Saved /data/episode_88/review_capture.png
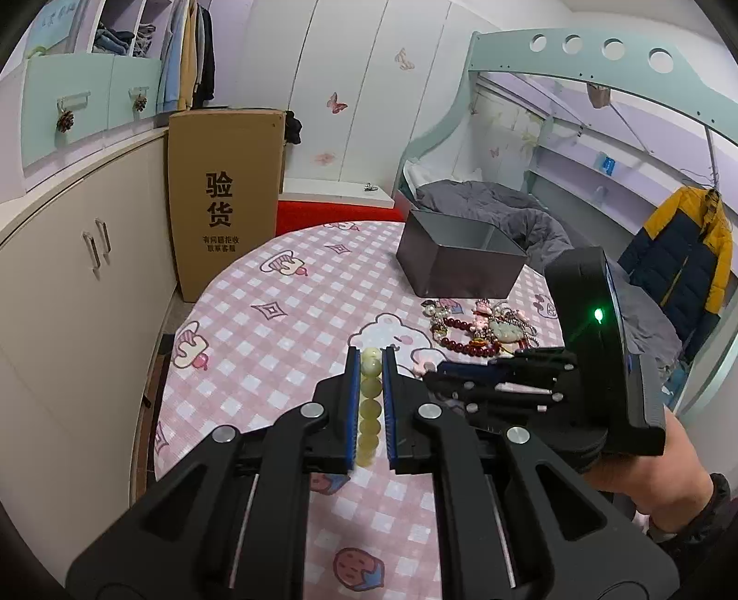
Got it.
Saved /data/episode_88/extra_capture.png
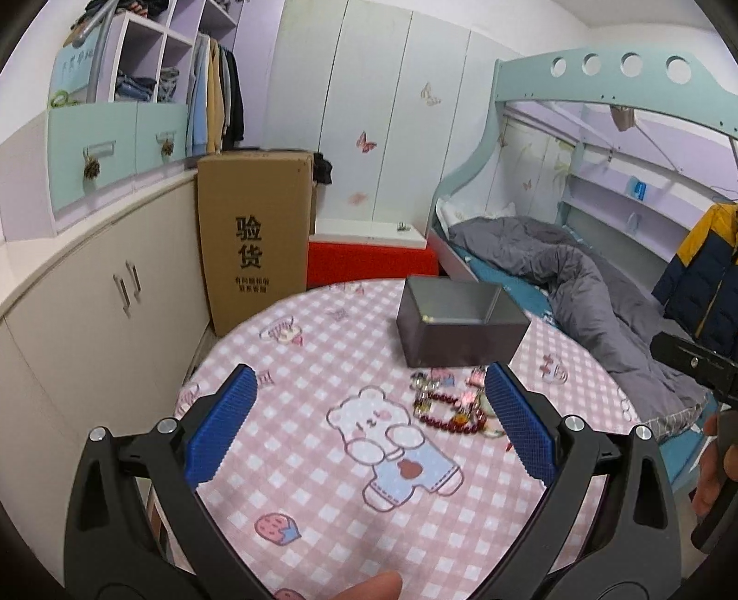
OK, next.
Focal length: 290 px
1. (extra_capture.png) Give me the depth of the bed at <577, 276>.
94.9 cm from the camera.
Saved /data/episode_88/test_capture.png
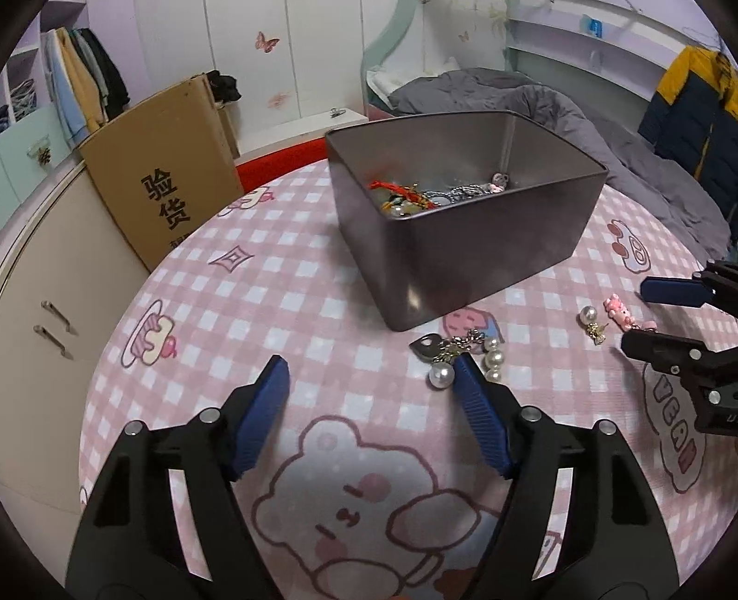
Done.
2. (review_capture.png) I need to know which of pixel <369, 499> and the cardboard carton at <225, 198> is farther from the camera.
Looks like the cardboard carton at <225, 198>.
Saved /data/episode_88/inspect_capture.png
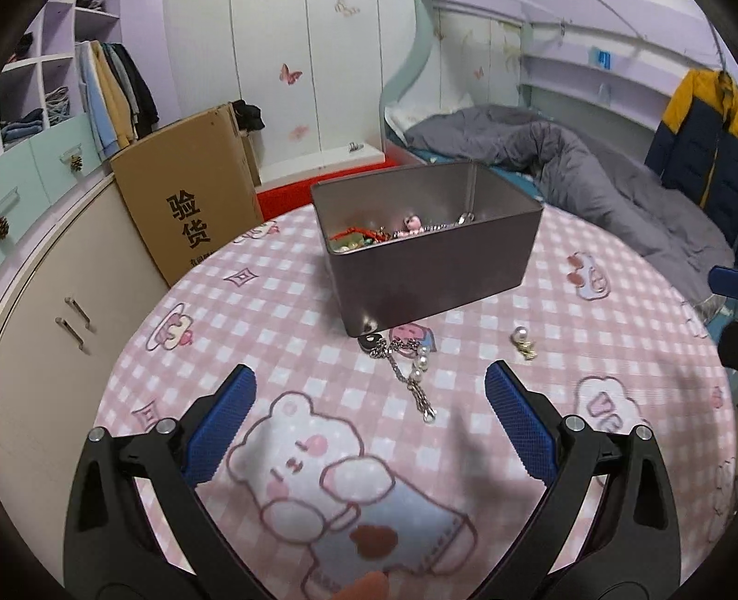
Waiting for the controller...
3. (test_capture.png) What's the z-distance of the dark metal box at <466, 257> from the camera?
11.1 cm or so.
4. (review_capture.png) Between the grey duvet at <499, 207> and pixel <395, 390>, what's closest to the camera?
Pixel <395, 390> is nearer.
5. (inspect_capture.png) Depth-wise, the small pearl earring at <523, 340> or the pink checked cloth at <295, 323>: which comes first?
It looks like the small pearl earring is nearer.
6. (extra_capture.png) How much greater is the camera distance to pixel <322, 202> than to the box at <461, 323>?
Estimated 138.3 cm.
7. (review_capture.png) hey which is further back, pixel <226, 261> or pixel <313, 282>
Pixel <226, 261>, by depth.
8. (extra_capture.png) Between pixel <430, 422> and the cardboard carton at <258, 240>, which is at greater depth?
The cardboard carton at <258, 240> is the farther one.
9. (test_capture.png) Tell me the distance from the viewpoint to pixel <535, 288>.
14.6 cm.
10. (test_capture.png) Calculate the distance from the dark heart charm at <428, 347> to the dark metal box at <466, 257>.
Close to 4.6 cm.
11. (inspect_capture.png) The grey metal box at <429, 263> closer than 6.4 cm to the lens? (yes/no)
No.
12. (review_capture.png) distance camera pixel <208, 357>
19.3 cm, roughly.
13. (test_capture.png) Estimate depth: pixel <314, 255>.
Its depth is about 17.3 cm.
